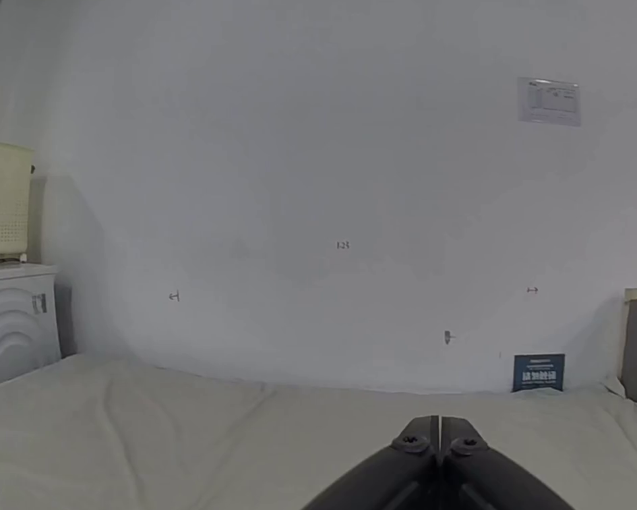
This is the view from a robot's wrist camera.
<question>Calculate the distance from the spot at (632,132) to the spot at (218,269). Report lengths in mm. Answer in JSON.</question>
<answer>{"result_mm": 1534}</answer>
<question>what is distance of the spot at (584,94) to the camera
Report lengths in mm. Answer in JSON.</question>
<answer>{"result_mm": 1002}</answer>
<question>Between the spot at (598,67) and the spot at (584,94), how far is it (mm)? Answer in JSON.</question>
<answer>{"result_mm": 136}</answer>
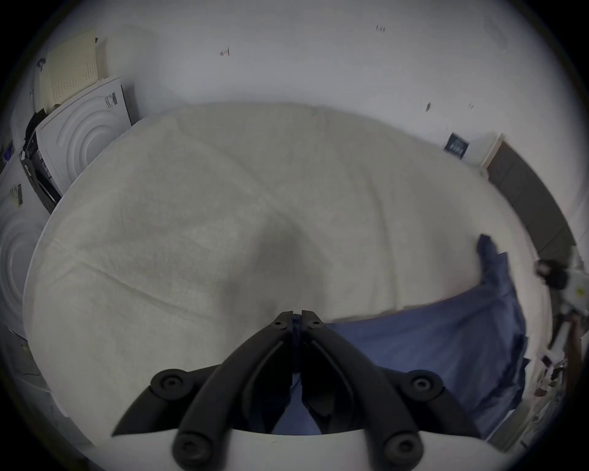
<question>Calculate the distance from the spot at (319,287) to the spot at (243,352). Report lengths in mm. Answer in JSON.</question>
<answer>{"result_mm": 124}</answer>
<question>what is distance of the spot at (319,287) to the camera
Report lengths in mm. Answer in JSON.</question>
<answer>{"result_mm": 178}</answer>
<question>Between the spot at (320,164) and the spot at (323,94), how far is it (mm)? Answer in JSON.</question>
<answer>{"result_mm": 592}</answer>
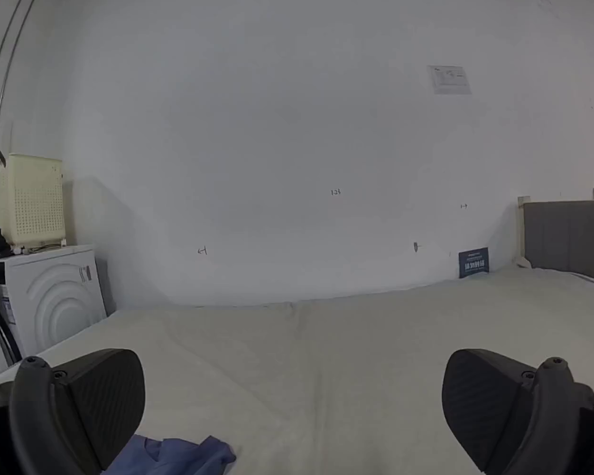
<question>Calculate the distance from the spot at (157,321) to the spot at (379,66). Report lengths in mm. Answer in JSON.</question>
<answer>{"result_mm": 1511}</answer>
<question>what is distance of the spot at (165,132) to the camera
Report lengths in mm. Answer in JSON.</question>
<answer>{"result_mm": 1191}</answer>
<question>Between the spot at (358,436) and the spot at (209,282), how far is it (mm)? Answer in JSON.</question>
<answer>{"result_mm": 1017}</answer>
